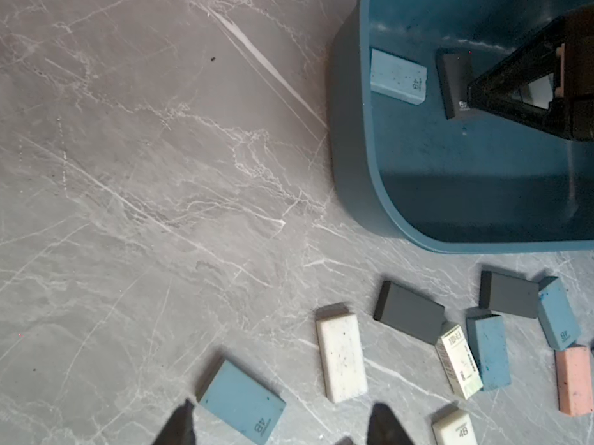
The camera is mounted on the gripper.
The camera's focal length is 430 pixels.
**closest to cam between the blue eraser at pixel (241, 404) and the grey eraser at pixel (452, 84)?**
the blue eraser

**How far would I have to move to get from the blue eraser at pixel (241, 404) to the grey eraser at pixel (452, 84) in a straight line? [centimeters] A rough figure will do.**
24 cm

